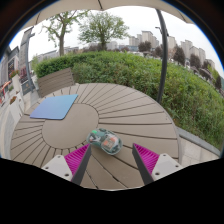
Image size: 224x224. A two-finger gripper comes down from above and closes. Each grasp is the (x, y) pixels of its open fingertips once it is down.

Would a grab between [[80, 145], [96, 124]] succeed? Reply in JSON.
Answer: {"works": false, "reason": "slips"}

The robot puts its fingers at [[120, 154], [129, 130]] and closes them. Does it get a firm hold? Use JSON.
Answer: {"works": false, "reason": "slips"}

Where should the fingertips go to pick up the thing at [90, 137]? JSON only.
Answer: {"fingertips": [[96, 150], [111, 130]]}

